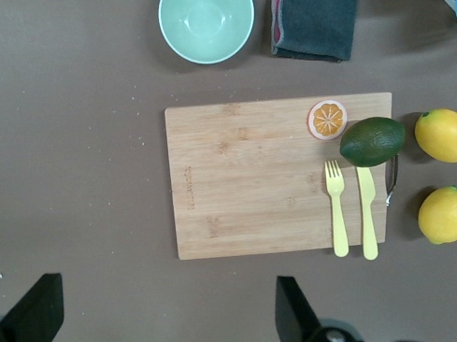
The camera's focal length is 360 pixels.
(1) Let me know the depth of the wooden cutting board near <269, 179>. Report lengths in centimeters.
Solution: ~54.5 centimeters
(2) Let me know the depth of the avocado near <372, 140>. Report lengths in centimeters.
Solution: ~47.6 centimeters
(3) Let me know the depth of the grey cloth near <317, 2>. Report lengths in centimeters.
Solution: ~48.5 centimeters
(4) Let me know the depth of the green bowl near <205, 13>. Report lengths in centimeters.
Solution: ~49.2 centimeters
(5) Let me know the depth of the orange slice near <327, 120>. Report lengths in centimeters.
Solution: ~52.3 centimeters
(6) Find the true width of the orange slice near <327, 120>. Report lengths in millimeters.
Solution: ~57 millimeters
